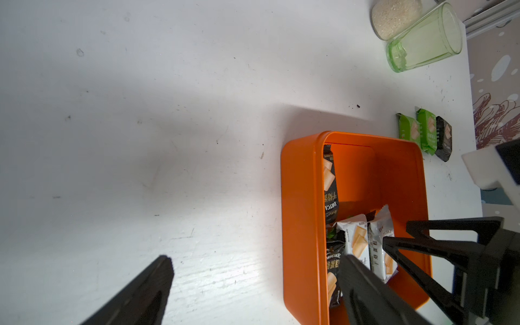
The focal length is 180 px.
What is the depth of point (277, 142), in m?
0.210
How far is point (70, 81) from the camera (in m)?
0.133
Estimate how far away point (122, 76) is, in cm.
14.7
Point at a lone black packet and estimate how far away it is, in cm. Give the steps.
Location: (444, 137)
Edges: (443, 160), (444, 120)
Apparent size = √((444 - 443)² + (160 - 120)²) = 40 px
Real size ≈ 8.0 cm
Depth = focal length · real size / apparent size = 180 · 8.0 / 40 = 36.0 cm
